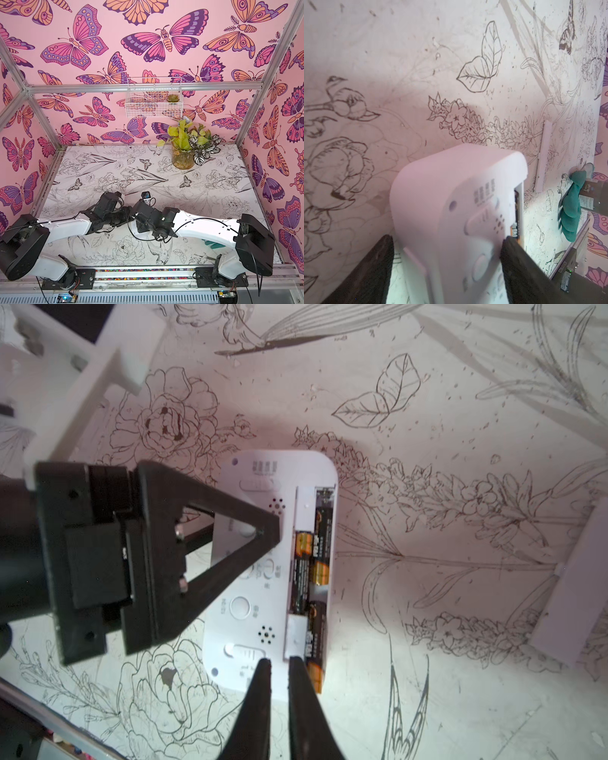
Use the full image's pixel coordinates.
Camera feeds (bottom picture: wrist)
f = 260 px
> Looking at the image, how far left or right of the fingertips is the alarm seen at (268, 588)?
left: 7 mm
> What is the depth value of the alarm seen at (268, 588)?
around 151 mm
